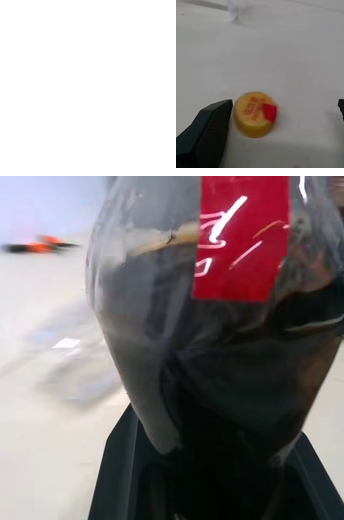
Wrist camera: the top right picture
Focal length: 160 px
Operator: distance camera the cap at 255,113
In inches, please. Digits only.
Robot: 3.7
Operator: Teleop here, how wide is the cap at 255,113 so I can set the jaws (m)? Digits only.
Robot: 0.027
